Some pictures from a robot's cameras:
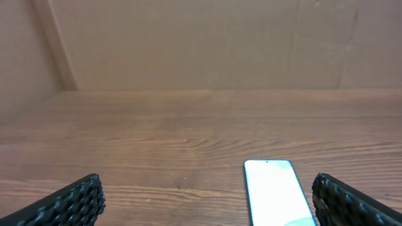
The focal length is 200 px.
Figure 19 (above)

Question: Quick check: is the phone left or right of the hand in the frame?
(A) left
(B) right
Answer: B

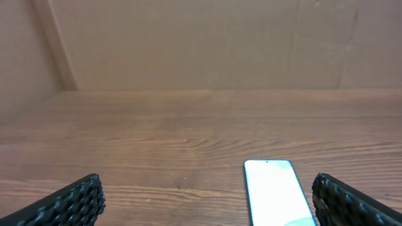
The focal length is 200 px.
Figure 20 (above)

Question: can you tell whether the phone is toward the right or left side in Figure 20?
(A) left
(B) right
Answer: B

